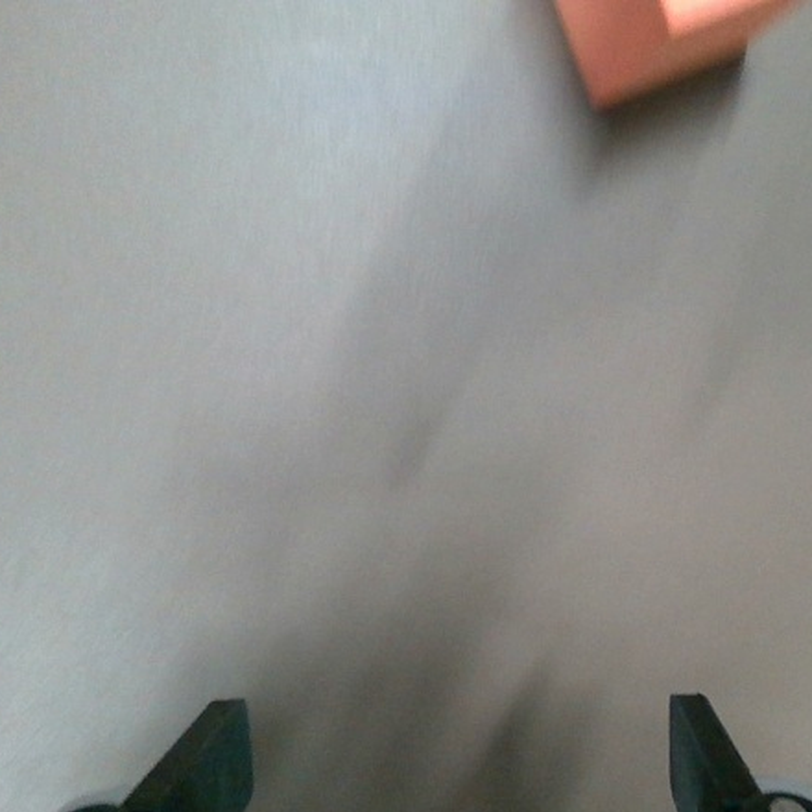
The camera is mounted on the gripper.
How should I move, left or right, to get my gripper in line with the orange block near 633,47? right
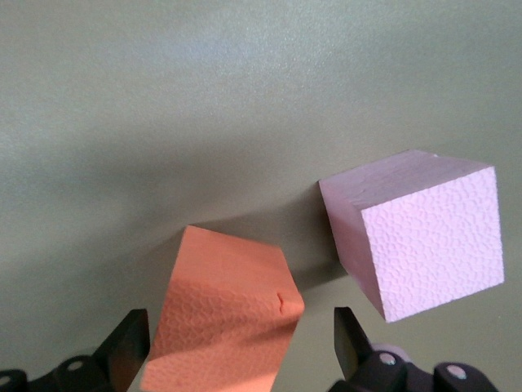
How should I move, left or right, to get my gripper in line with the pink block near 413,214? right
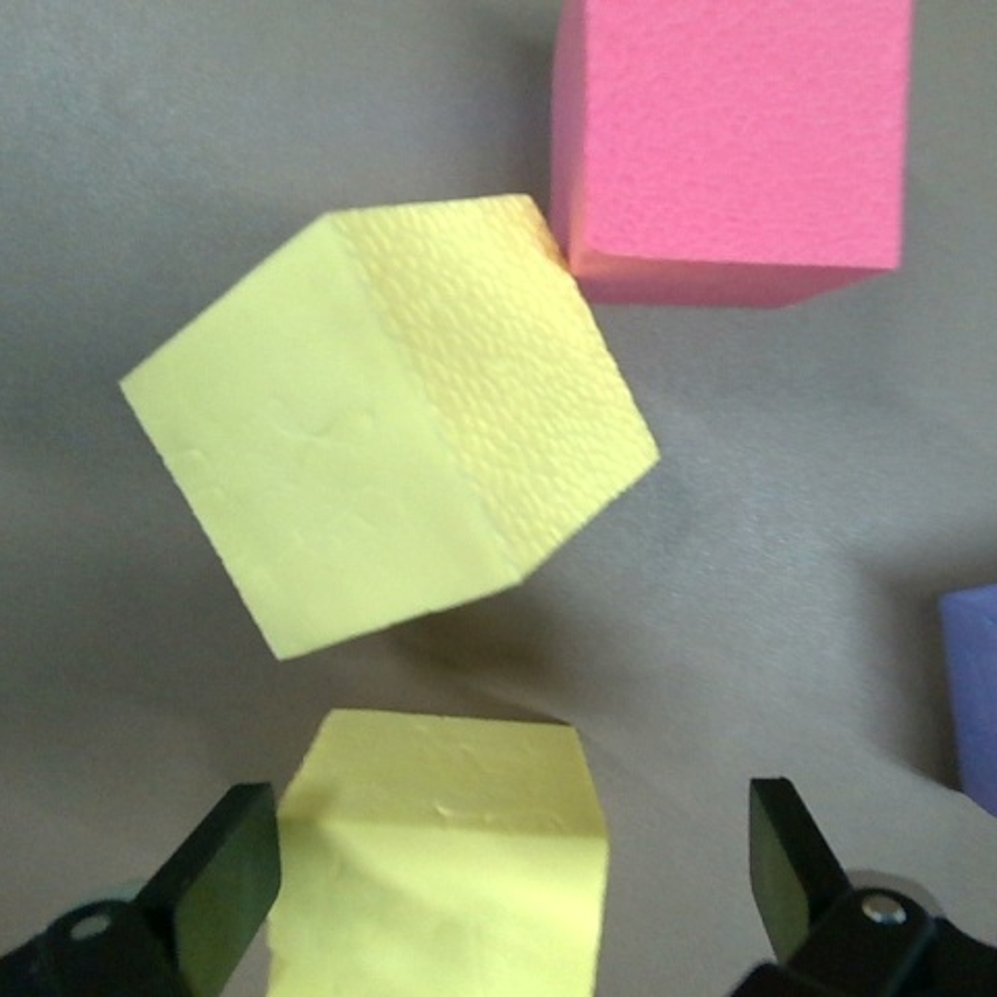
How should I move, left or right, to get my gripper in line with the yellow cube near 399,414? left
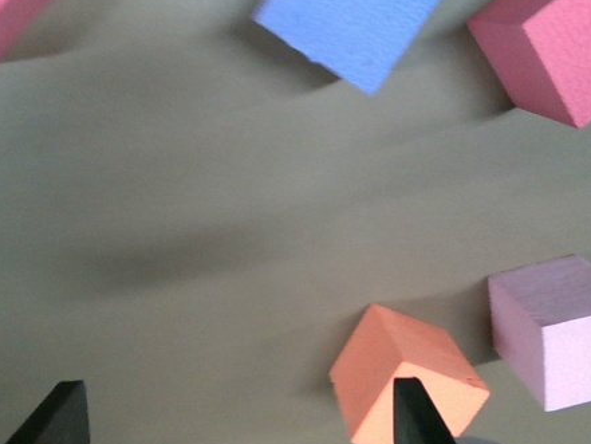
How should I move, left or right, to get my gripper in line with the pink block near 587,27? right
